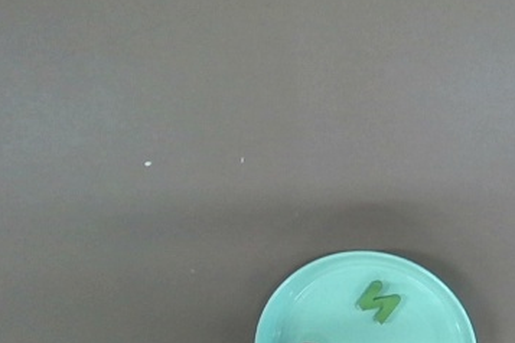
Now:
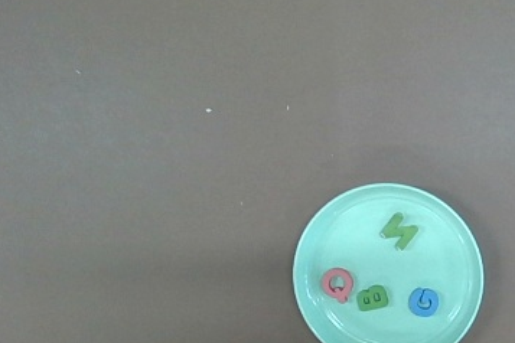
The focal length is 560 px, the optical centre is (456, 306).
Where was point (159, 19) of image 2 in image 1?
[82, 56]
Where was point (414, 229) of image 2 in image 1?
[396, 299]
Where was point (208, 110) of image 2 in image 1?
[147, 163]
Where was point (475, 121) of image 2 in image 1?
[465, 174]
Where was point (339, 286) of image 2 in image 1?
out of view
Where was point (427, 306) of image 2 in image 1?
out of view
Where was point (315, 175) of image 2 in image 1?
[277, 238]
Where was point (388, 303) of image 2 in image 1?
out of view
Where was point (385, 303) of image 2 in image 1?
out of view
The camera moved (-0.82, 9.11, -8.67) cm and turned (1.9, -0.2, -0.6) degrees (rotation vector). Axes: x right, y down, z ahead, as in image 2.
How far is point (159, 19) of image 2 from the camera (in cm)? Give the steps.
Same point in image 1: (82, 56)
Lens distortion: small
Corrected for the turn = (82, 56) rotated by (-1.9, 0.2, 0.6) degrees = (93, 75)
Parallax in x = 93 - 159 = -66 px
Pixels from centre = 93 - 456 = -363 px
Depth = (focal length * move right - pixels from centre * move ahead) / parallax = (560 * (-0.82) - (-363) * (-8.67)) / (-66) = (-459.2 - 3147.21) / (-66) = -3606.41 / (-66) = 54.6 cm
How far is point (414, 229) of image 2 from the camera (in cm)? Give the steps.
Same point in image 1: (396, 299)
Lens distortion: small
Corrected for the turn = (396, 299) rotated by (-1.9, 0.2, 0.6) degrees = (398, 317)
Parallax in y = 317 - 229 = 88 px
Pixels from centre = 317 - 306 = 11 px
Depth = (focal length * move down - pixels from centre * move ahead) / parallax = (560 * 9.11 - 11 * (-8.67)) / 88 = (5101.6 - (-95.37)) / 88 = 5196.97 / 88 = 59.1 cm
